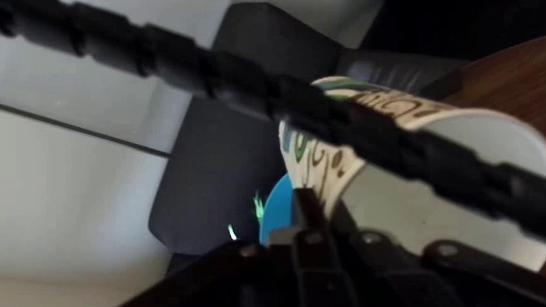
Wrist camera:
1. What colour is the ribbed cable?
The ribbed cable is black.
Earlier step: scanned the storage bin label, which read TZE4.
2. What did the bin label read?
It read TZE4.
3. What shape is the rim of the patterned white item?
Its rim is rounded.
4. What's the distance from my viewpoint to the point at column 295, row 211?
0.15 metres.
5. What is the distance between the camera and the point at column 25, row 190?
1.58 metres.
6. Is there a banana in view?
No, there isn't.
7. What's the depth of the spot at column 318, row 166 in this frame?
0.17 metres.
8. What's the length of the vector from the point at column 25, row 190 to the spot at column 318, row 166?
1.67 metres.
